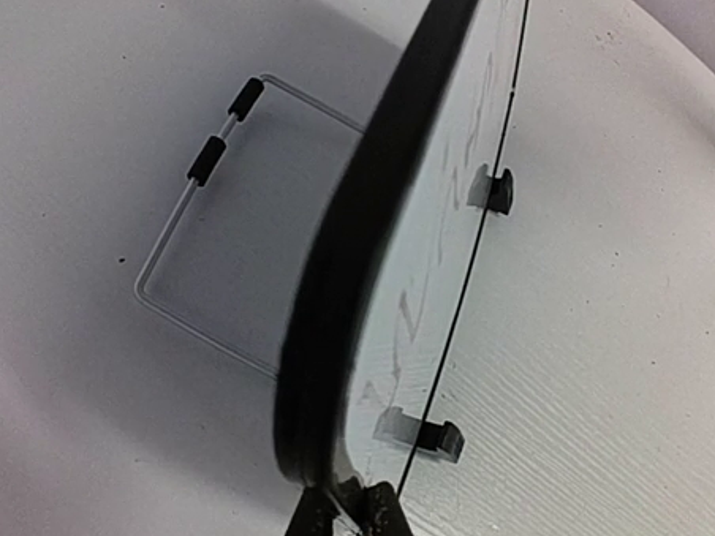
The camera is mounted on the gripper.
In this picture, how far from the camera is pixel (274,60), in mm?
I'd say 331 millimeters.
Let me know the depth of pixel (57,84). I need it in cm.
That's 27.8 centimeters.
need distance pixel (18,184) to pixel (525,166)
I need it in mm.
roughly 319 millimeters
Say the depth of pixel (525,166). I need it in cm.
Around 35.5 centimeters.
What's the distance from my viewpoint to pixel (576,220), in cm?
34.9 centimeters from the camera.
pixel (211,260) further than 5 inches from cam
yes
